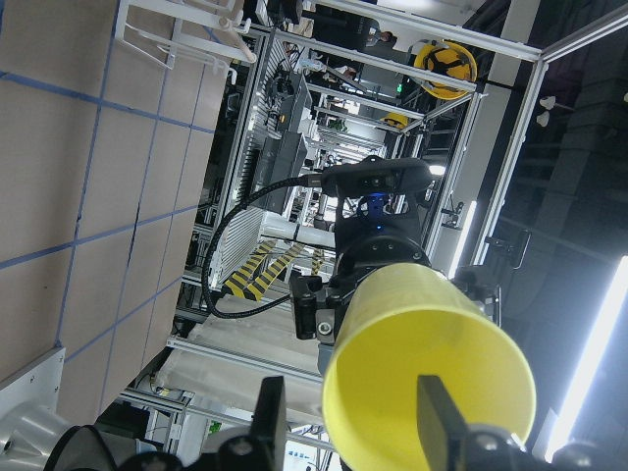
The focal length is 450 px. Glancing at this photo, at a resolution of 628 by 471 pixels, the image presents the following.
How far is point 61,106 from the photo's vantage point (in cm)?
63.9

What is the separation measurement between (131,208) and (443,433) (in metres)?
0.953

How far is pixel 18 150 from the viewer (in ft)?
1.886

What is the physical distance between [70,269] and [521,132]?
1.275 m

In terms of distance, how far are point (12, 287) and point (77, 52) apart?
0.344 meters

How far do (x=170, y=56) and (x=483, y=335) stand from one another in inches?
37.60

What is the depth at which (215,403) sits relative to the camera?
2497mm

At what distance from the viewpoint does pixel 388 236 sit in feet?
1.124

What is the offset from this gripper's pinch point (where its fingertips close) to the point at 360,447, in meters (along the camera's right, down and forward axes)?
(0.005, 0.026, 0.021)

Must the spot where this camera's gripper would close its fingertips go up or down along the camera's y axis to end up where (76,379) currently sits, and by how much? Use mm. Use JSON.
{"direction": "down", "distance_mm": 230}

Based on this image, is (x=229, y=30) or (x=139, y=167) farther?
(x=139, y=167)

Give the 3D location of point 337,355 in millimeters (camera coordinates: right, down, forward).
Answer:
(7, 43, 165)

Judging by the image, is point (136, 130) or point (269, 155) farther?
point (269, 155)

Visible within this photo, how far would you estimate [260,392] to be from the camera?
14.3 centimetres

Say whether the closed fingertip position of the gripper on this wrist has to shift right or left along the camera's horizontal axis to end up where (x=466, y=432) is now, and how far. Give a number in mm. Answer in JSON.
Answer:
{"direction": "right", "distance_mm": 26}

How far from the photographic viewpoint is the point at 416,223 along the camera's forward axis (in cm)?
36.8

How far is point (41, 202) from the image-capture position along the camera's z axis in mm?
652

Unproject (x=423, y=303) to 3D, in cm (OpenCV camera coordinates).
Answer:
(3.6, 2.2, 15.3)

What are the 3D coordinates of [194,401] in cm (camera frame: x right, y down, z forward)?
(-66.7, 90.0, 248.8)

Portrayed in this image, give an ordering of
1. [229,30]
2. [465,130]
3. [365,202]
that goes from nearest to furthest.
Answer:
[365,202] → [229,30] → [465,130]

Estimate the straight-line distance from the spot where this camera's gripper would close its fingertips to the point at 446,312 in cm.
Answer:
6.2

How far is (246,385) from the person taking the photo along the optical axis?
8.249ft

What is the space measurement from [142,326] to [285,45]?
1660 mm

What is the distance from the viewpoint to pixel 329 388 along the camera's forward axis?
172mm

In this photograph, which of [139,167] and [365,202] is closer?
[365,202]

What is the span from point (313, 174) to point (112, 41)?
0.545 meters

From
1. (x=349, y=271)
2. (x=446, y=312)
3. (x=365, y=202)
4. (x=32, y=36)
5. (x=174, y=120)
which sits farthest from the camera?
(x=174, y=120)
